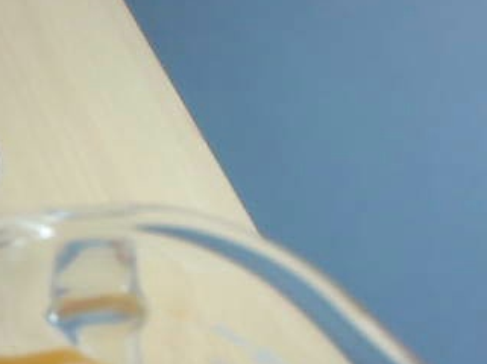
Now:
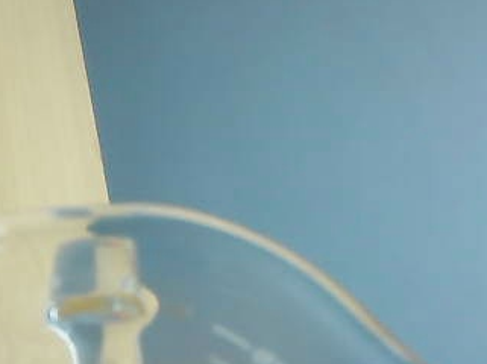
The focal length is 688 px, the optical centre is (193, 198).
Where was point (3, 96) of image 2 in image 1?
[87, 115]
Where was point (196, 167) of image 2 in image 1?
[311, 113]
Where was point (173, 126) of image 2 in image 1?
[275, 83]
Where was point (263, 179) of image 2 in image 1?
[382, 99]
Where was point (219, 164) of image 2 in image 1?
[332, 101]
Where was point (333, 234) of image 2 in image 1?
[475, 125]
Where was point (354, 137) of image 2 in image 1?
[461, 18]
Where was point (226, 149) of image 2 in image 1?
[334, 83]
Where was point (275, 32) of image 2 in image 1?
out of view
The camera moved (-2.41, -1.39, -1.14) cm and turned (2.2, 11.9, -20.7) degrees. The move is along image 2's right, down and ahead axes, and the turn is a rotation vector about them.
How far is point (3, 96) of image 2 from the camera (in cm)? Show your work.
Match in image 1: (87, 115)
Lens distortion: small
Without the rotation = (87, 115) rotated by (-2.2, -11.9, 20.7) degrees = (-28, 78)
Parallax in x = -28 - 3 = -31 px
Pixels from centre = -28 - 193 = -221 px
Depth = (focal length * move right - pixels from centre * move ahead) / parallax = (688 * (-2.41) - (-221) * (-1.14)) / (-31) = (-1658.08 - 251.94) / (-31) = -1910.02 / (-31) = 61.6 cm
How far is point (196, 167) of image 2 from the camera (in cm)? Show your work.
Match in image 1: (311, 113)
Lens distortion: small
Without the rotation = (311, 113) rotated by (-2.2, -11.9, 20.7) degrees = (187, 161)
Parallax in x = 187 - 196 = -9 px, too small to triangulate
Depth ~ 188.3 cm
